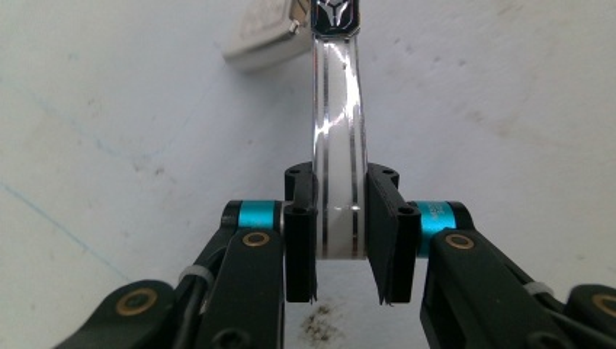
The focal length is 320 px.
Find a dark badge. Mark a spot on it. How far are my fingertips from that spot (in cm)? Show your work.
Where the fingertips would meet: at (334, 195), depth: about 11.4 cm
Dark badge: at (327, 25), depth: about 10.9 cm
Forward = object depth - fingertip depth = 10.9 - 11.4 = -0.5 cm
Right of the fingertips: about -0.3 cm
Down from the fingertips: about -5.9 cm
Straight-line distance = sqrt(forward^2 + right^2 + down^2) = sqrt((-0.5)^2 + (-0.3)^2 + (-5.9)^2) = 5.9 cm
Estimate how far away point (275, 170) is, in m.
0.180
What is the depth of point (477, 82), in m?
0.177
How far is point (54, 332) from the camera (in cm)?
17.8
